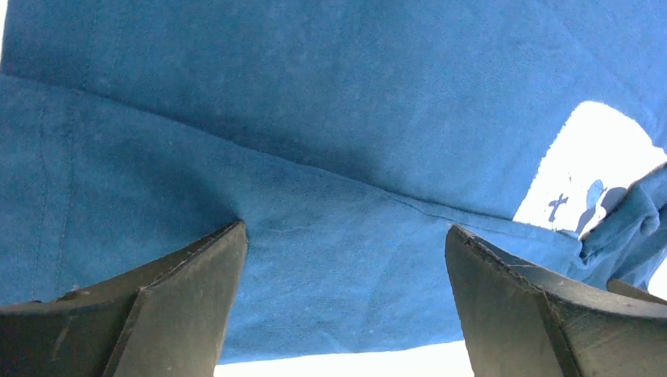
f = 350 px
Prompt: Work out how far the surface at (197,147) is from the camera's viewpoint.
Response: 5.2 inches

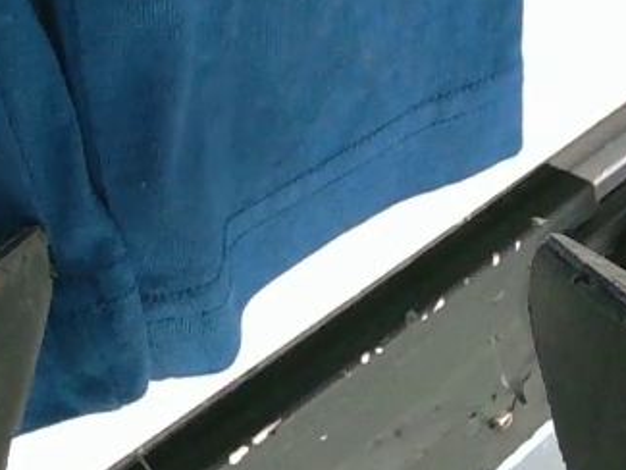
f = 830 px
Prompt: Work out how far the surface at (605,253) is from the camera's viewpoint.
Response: 12.0 inches

